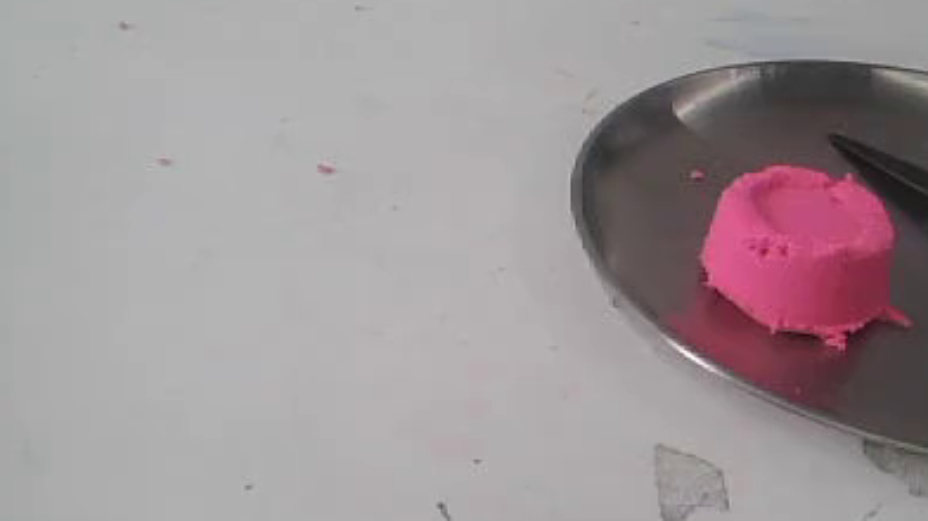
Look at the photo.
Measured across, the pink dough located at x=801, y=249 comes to 6.4 cm.
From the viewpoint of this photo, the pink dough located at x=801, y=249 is 37.8 cm away.
